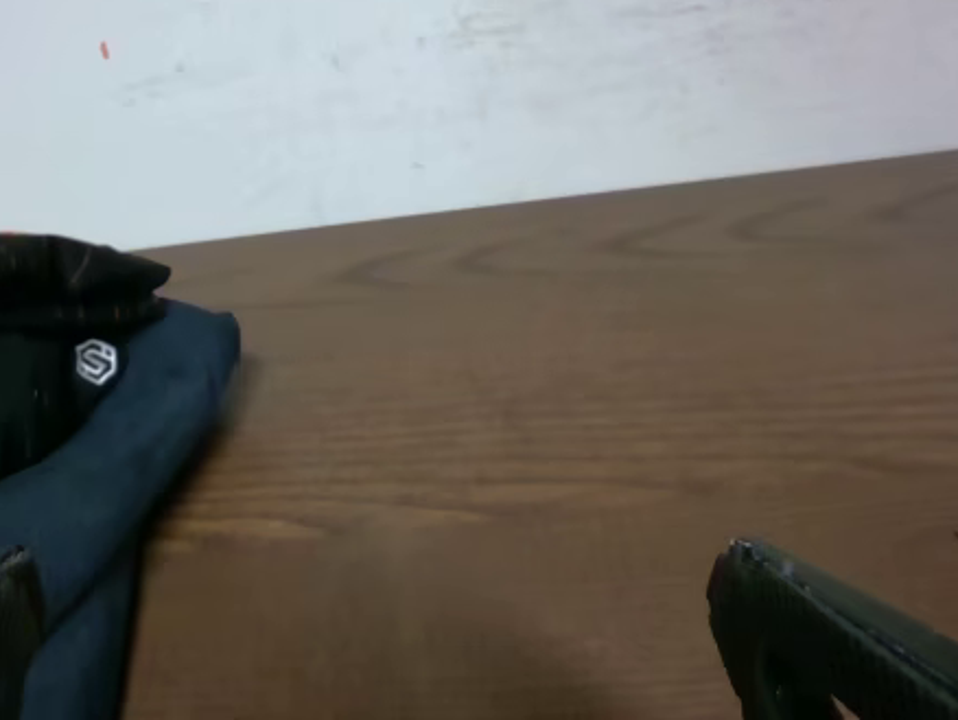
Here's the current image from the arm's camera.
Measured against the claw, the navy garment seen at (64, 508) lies left.
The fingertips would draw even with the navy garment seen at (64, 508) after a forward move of 140 millimeters.
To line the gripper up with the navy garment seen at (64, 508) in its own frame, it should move 119 millimeters to the left and 108 millimeters down.
